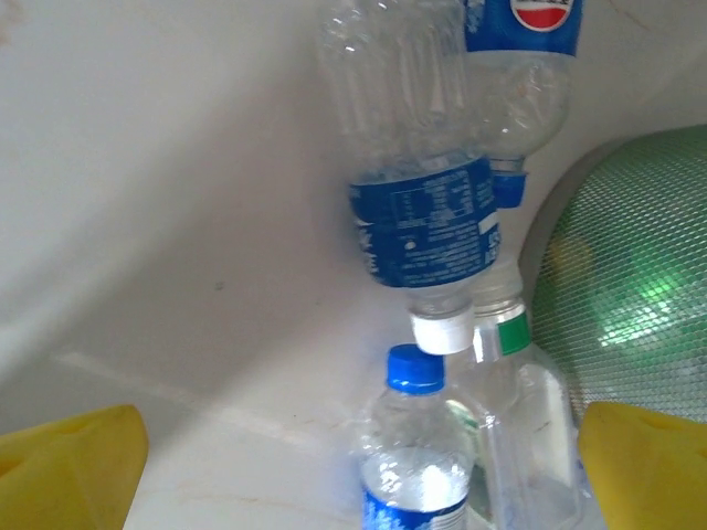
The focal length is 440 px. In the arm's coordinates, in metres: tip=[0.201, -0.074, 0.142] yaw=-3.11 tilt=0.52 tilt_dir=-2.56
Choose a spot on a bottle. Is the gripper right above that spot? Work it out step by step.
Bottle: pixel (415, 447)
Going straight down, the gripper lands at: (244, 295)
Error right in the picture ~ 0.078 m
Error up in the picture ~ -0.088 m
Picture right, in the arm's axes = (cos(yaw), sin(yaw)) = (cos(-3.11), sin(-3.11)) = (-1.000, -0.032)
Picture up, in the arm's axes = (-sin(yaw), cos(yaw)) = (0.032, -1.000)
Move = error right * picture right + error up * picture up = 0.078 * (-1.000, -0.032) + (-0.088) * (0.032, -1.000) = (-0.081, 0.086) m
Target = tip + move = (0.201, -0.074) + (-0.081, 0.086) = (0.120, 0.012) m
Distance to move = sqrt((-0.081)**2 + 0.086**2) = 0.118 m
Lined up (within 0.02 m)? 0.118 >= 0.02, so no
